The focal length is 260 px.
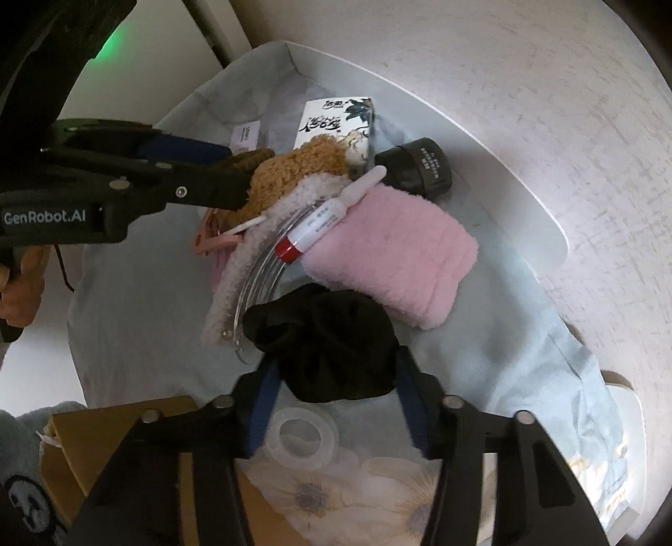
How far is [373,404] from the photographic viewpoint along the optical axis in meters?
0.12

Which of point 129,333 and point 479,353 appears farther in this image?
point 129,333

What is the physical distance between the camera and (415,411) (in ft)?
0.26

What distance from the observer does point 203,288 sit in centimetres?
16.1

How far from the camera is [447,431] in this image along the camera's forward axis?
6.5 cm

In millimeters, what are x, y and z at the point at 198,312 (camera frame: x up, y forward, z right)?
(-21, 158, -92)

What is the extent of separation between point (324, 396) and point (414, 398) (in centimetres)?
4.4

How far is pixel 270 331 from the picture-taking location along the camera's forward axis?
0.11m

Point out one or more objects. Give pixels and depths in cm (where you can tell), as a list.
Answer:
- red-capped white tube (328,219)
- clear tape ring (305,437)
- pink fluffy cloth (399,252)
- brown cardboard box (94,437)
- black scrunchie (328,340): 11.0 cm

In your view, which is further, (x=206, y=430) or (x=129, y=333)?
(x=129, y=333)

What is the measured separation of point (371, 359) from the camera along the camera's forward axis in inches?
4.24

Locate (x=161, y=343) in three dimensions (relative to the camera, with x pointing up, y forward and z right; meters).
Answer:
(-0.047, 0.162, -0.132)

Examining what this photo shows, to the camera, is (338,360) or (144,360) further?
(144,360)

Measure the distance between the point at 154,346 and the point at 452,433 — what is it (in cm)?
20.4

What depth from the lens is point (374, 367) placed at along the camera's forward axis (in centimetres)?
10.8

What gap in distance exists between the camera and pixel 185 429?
6.4 centimetres

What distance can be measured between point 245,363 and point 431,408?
0.11 meters

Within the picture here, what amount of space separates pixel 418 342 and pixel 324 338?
52 millimetres
